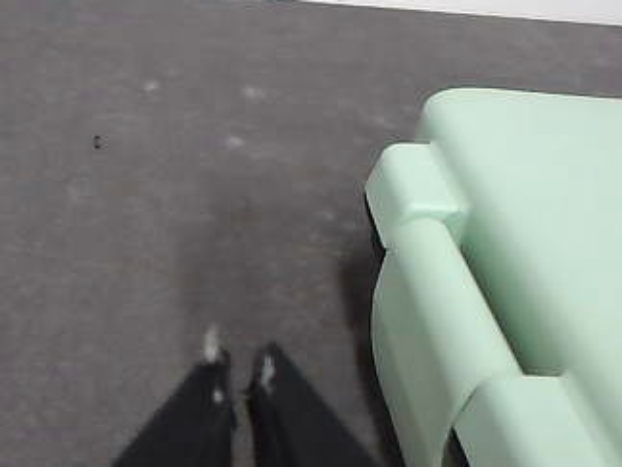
Along the viewing direction, how far away is the flat green grill plate near x=615, y=321?
Options: 50.4 cm | 23.7 cm
23.7 cm
Along the viewing direction, how far away is the spot at pixel x=536, y=314?
Options: 46.6 cm | 24.8 cm | 87.7 cm | 13.2 cm
24.8 cm
Along the viewing direction, how far away is the spot at pixel x=104, y=325?
Options: 55.1 cm | 20.2 cm | 90.9 cm | 33.4 cm
33.4 cm
Along the viewing direction, how far away is the spot at pixel x=219, y=408?
Options: 4.7 cm | 10.2 cm
10.2 cm
Along the viewing direction, how far away is the spot at pixel x=217, y=120?
Options: 32.9 cm | 49.9 cm
49.9 cm
